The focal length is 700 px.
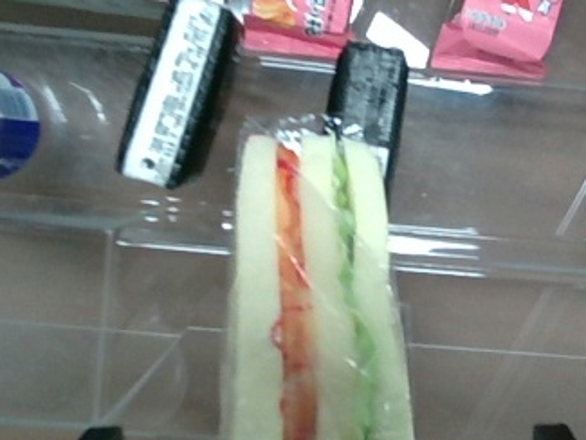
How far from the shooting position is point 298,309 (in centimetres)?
20.5

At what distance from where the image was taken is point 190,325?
1.344 feet

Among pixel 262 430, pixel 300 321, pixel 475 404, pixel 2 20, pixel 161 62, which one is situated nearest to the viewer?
pixel 262 430

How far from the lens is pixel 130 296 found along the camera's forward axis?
413mm

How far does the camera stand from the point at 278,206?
231 millimetres

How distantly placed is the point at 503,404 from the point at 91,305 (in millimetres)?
252

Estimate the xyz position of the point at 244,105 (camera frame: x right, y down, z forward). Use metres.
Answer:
(-0.027, -0.066, 0.403)

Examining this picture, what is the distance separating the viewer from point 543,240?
40.4 centimetres

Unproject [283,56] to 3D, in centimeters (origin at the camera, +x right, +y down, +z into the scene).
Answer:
(-0.4, -8.2, 34.8)

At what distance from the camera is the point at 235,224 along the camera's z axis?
234 mm

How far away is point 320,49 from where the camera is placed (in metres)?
0.343

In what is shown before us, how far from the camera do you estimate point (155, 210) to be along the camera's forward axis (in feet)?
1.324

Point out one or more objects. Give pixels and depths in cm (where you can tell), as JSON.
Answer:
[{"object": "sandwich", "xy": [318, 372], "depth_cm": 19.2}, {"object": "clear acrylic step rack", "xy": [518, 303]}]

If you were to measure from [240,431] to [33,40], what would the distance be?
0.943 ft

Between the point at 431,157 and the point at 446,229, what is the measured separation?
4.4cm

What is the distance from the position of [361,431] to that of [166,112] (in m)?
0.144

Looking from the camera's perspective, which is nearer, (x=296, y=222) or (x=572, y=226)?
(x=296, y=222)

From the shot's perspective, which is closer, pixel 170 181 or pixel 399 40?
pixel 170 181
